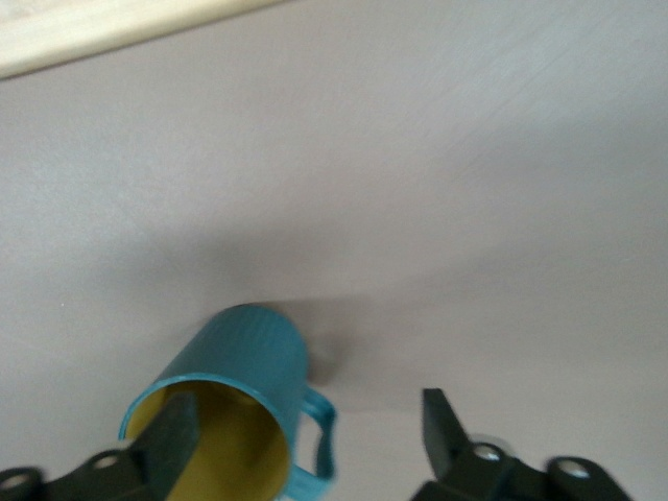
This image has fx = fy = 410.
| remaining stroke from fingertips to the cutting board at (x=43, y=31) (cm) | 8.9 |
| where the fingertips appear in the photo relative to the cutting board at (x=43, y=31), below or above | below |
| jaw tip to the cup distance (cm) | 4.7 |
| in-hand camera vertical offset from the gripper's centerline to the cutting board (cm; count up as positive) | +17.7 |
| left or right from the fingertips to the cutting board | left |
